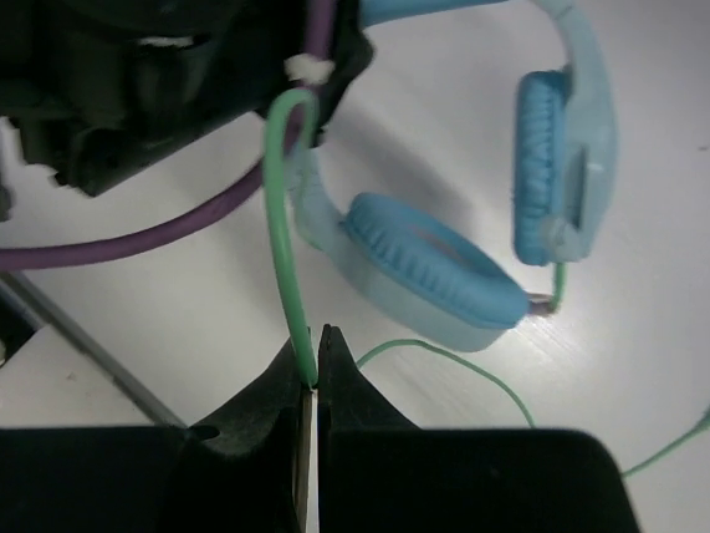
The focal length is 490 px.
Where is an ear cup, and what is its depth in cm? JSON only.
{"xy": [541, 89], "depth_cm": 25.2}
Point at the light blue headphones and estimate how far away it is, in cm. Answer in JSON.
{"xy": [420, 272], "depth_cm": 25.9}
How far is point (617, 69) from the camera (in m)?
0.461
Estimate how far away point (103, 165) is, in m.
0.178
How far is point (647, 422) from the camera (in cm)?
43.3
